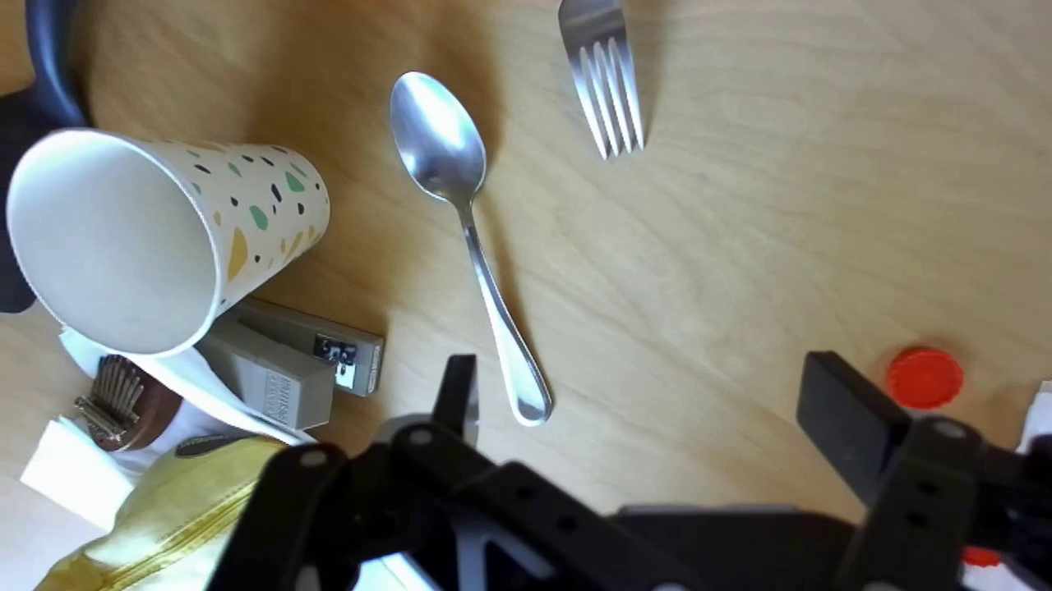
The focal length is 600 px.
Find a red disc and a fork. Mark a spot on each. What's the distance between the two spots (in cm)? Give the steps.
Red disc: pixel (923, 378), depth ~ 29.5 cm
Fork: pixel (605, 73), depth ~ 27.2 cm
Difference in the image plane ~ 21.2 cm
Depth difference = 29.5 - 27.2 = 2.3 cm
Total distance = sqrt(difference in the image plane**2 + depth difference**2) = sqrt(21.2**2 + 2.3**2) = 21.3 cm
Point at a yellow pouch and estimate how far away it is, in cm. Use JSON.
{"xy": [180, 517], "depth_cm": 33.0}
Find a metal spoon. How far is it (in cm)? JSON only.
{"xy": [439, 139], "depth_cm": 29.2}
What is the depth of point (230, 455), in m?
0.337
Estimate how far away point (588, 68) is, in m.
0.270
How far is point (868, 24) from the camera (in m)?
0.258
